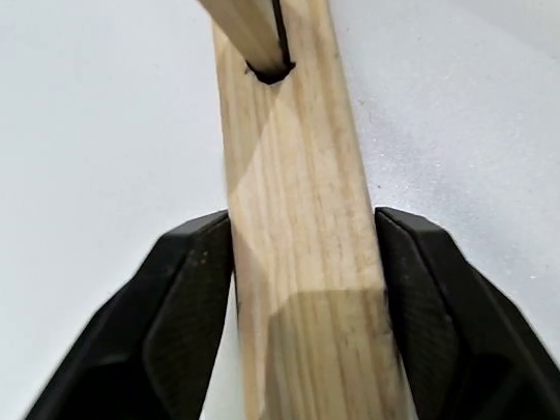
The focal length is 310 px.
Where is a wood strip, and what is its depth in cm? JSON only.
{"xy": [324, 380], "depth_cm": 7.4}
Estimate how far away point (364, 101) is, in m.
0.113
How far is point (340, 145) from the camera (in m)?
0.086
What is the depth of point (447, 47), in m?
0.113
